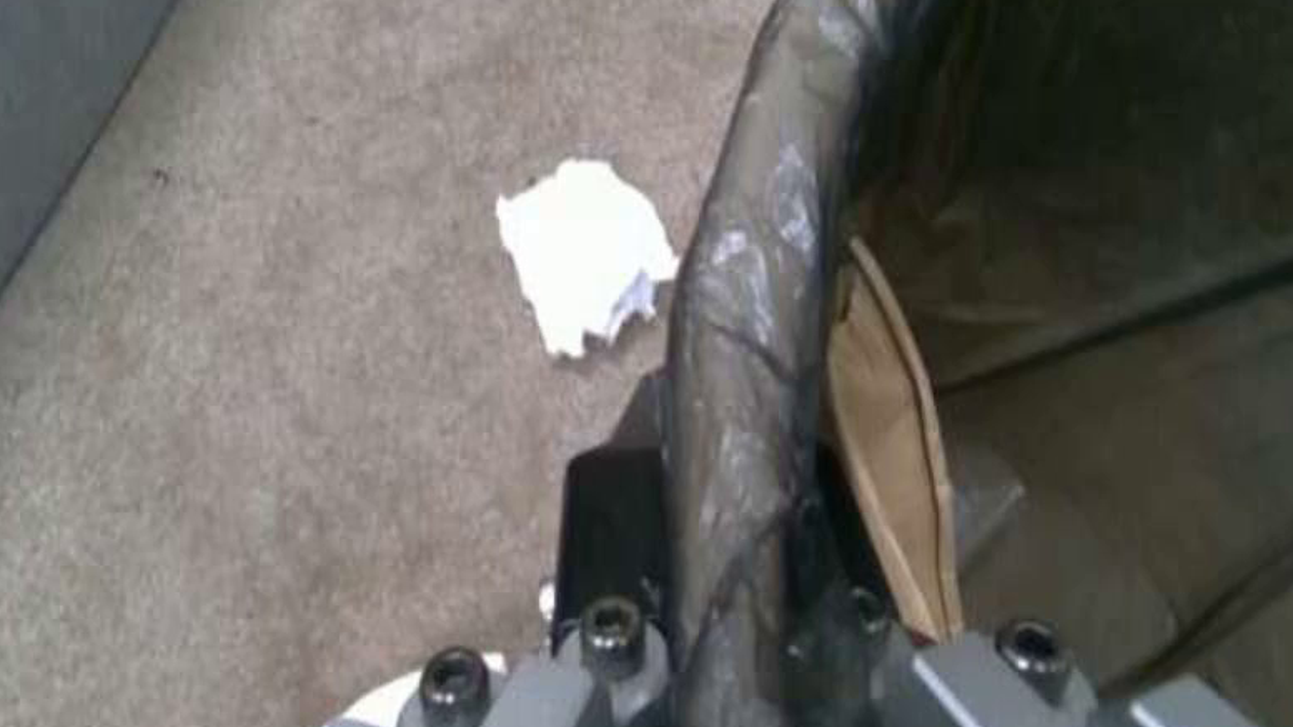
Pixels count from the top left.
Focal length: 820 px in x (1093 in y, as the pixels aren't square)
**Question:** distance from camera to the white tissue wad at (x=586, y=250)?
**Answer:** 49.5cm

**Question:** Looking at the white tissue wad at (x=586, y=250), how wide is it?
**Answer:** 9.2cm

